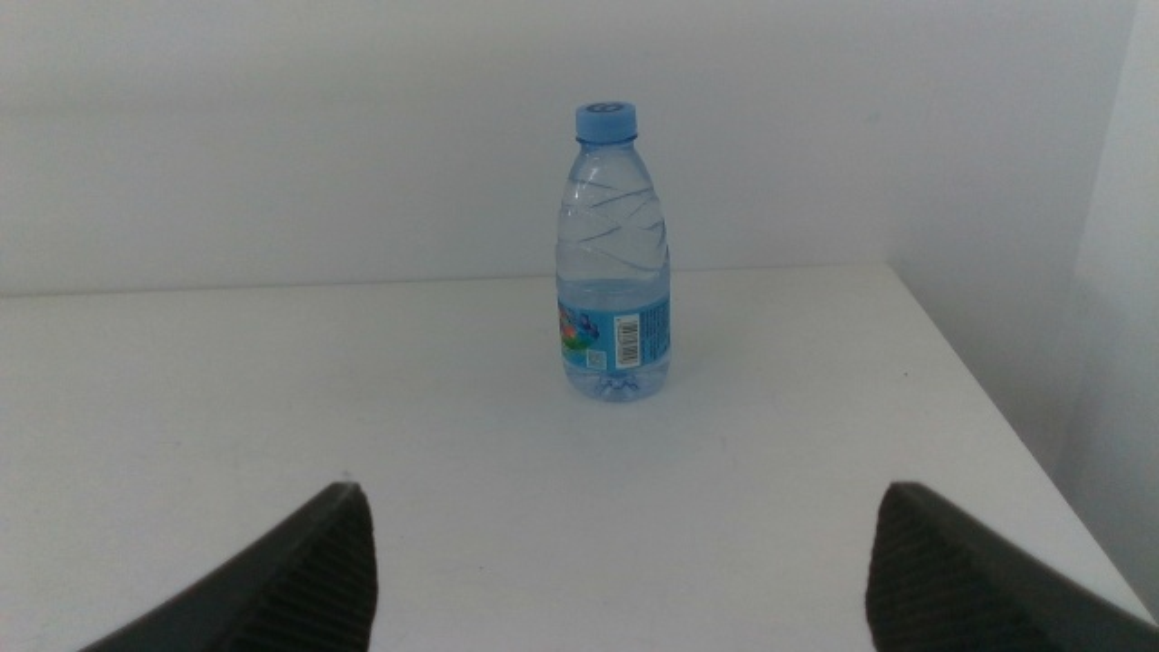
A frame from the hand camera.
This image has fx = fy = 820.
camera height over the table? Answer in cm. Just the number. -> 25.7
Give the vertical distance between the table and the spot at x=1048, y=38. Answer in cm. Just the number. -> 16.6
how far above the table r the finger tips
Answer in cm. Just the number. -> 17.5
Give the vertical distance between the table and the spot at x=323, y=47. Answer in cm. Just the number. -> 18.0
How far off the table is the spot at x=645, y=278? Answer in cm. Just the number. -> 7.8
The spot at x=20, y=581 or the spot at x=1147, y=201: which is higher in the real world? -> spot at x=1147, y=201
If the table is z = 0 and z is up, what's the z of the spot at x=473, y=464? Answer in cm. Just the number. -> 0.0
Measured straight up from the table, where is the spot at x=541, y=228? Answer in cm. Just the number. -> 4.0
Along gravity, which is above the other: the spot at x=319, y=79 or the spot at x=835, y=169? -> spot at x=319, y=79
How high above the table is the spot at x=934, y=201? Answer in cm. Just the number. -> 5.3
